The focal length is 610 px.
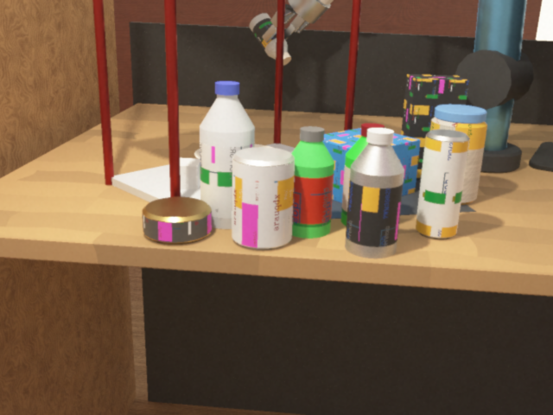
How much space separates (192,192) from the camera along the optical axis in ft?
2.927

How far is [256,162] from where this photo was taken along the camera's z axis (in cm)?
69.7

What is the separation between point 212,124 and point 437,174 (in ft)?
0.931

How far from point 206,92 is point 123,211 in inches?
30.85

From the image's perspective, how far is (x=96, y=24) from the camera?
86.9cm

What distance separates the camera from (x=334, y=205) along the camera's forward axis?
0.893 metres

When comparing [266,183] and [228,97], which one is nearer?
[266,183]

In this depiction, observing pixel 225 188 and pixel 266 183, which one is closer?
pixel 266 183

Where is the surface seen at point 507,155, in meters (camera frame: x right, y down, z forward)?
(0.408, -0.092, 1.071)

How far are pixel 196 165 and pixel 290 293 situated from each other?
907 mm

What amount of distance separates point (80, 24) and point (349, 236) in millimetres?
921

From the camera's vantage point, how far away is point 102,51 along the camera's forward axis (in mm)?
882

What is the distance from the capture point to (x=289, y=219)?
2.415 ft

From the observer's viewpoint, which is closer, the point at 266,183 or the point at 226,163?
the point at 266,183

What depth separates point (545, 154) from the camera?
1.183m

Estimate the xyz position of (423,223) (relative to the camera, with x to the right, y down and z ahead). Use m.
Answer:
(0.189, 0.021, 0.780)

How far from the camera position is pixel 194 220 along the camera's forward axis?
0.736 m
